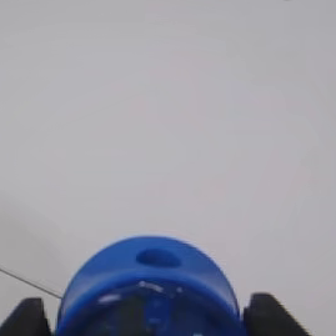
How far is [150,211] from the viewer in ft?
1.320

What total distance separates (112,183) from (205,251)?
91mm

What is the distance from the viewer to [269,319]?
104 mm

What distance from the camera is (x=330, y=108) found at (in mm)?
524

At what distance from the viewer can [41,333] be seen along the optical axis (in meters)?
0.102

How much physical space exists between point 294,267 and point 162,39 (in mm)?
337

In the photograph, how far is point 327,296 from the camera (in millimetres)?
346

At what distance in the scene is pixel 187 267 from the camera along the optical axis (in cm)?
10.6

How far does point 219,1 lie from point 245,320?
65.4 cm

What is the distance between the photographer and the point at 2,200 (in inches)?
16.02

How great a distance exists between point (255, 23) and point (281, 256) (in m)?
0.366

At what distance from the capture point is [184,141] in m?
0.474

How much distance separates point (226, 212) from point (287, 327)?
0.995 ft

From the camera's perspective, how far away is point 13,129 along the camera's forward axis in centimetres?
48.1

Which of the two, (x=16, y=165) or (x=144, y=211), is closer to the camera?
(x=144, y=211)

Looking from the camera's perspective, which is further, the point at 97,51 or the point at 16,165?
the point at 97,51

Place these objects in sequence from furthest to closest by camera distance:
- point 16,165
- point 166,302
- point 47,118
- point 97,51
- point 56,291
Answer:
point 97,51
point 47,118
point 16,165
point 56,291
point 166,302

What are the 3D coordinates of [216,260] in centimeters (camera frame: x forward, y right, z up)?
(36.7, 2.9, -5.6)

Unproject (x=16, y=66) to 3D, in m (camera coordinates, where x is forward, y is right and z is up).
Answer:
(0.571, -0.141, 0.094)

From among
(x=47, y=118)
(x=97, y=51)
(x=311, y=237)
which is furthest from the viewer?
(x=97, y=51)

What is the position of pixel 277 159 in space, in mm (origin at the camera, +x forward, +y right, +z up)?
(458, 82, 6)

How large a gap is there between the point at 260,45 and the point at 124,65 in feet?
0.473

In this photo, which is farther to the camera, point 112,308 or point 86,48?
point 86,48
